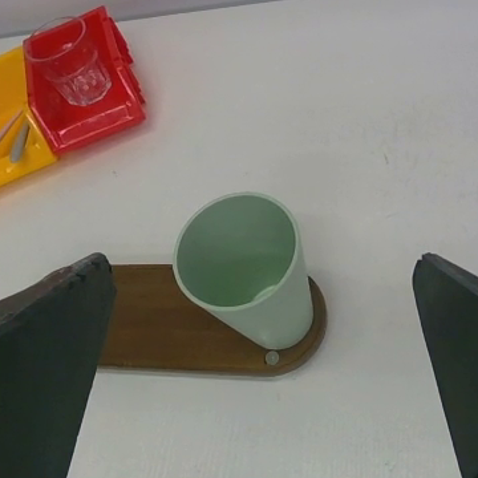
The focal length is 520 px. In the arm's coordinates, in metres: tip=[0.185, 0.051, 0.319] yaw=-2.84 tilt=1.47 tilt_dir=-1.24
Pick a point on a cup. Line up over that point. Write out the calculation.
Cup: at (238, 263)
Spot straight below the gripper: (362, 439)
Error right in the image ≈ -0.078 m
Error up in the image ≈ 0.119 m
Image right, in the arm's axes = (cos(yaw), sin(yaw)) = (cos(-2.84), sin(-2.84)) = (-0.955, -0.297)
Image up, in the arm's axes = (-sin(yaw), cos(yaw)) = (0.297, -0.955)
Move = error right * image right + error up * image up = -0.078 * (-0.955, -0.297) + 0.119 * (0.297, -0.955) = (0.110, -0.090) m
Goal = tip + move = (0.185, 0.051) + (0.110, -0.090) = (0.295, -0.039) m
Length of the move = sqrt(0.110^2 + (-0.090)^2) = 0.142 m
Lined up before moving (within 0.02 m)? 0.142 >= 0.02, so no
